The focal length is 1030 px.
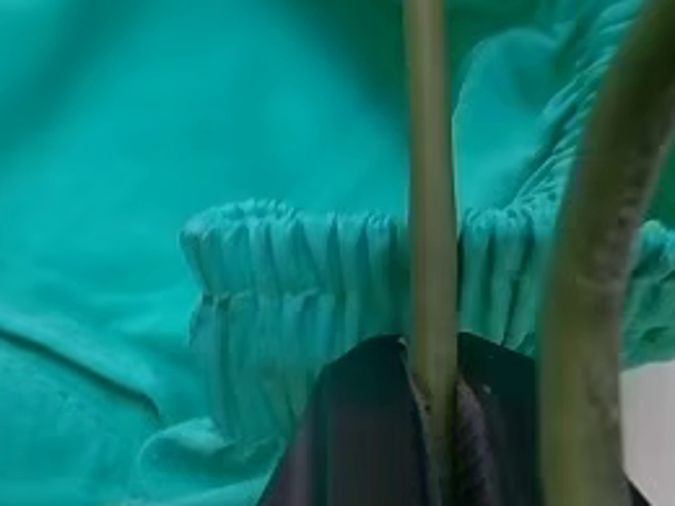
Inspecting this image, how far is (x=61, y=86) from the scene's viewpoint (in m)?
0.167

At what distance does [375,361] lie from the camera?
0.082 m

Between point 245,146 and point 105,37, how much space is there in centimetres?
3.1

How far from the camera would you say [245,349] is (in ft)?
0.350

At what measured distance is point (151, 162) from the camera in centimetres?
16.3

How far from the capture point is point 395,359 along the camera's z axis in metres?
0.084

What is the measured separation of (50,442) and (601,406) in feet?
0.304

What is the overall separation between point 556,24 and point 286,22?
5.5cm

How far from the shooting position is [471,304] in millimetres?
99

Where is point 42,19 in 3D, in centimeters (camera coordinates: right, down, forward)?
(-4.9, -3.9, 16.8)

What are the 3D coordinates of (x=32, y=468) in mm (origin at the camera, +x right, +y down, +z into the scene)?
(-40, 29, 135)

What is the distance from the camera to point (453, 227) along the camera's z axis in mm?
95

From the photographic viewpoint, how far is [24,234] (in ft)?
0.503

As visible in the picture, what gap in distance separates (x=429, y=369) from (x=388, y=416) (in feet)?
0.039

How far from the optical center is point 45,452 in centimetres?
13.6

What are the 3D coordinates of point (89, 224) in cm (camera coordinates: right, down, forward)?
(-3.9, -0.4, 15.9)
